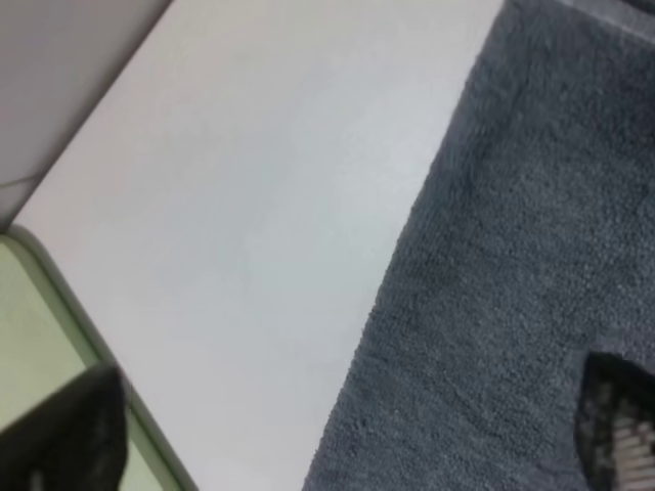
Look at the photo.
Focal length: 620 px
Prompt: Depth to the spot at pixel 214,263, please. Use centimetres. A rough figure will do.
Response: approx. 28 cm

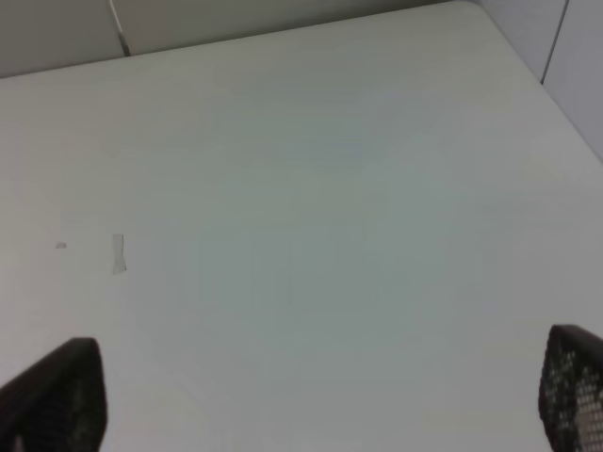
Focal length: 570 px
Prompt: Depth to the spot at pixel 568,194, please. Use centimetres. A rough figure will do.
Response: approx. 49 cm

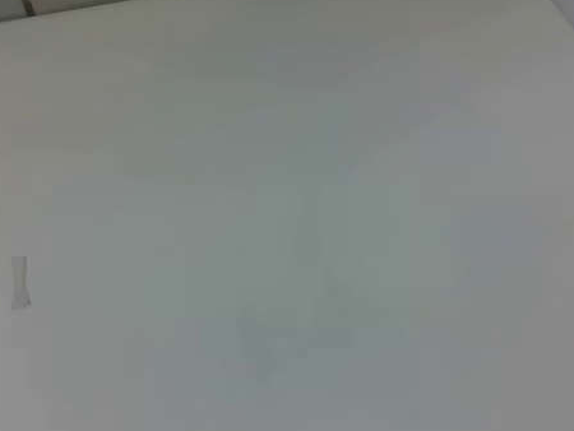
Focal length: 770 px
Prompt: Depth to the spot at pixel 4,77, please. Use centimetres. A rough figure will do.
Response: approx. 60 cm

